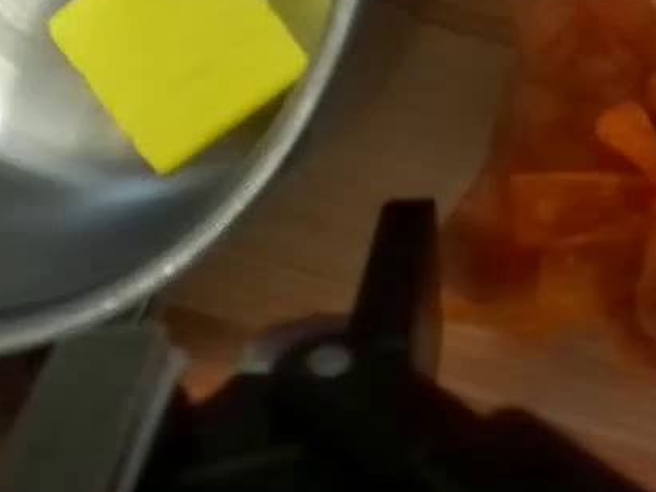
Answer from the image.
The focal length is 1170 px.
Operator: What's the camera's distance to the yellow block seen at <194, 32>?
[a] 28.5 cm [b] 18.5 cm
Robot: [b] 18.5 cm
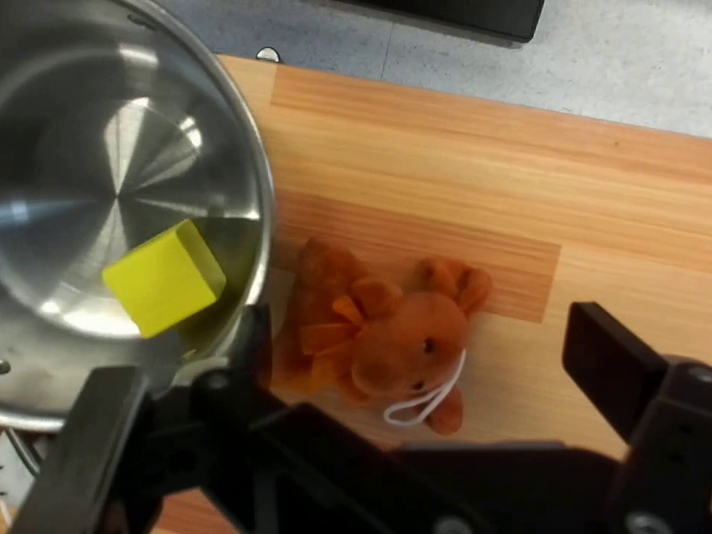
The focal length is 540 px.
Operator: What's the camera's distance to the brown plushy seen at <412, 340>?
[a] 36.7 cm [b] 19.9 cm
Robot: [b] 19.9 cm
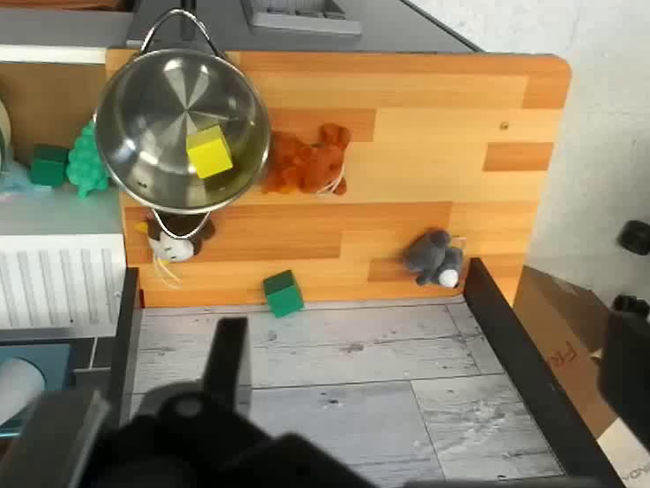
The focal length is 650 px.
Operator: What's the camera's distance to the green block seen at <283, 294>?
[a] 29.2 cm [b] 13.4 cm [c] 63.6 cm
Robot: [c] 63.6 cm
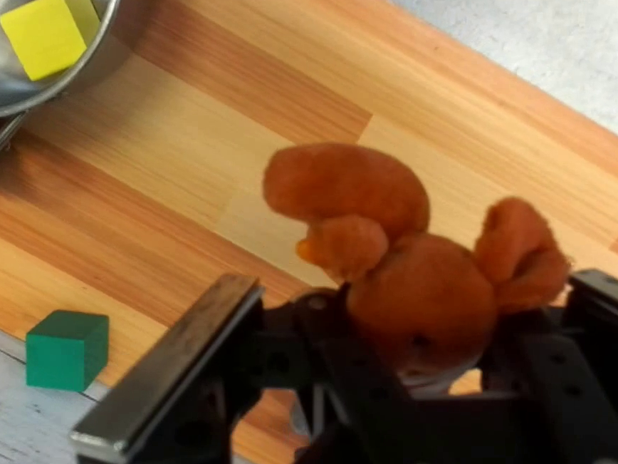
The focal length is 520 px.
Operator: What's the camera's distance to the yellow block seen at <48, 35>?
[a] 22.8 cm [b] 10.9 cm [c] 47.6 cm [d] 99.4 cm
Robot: [a] 22.8 cm
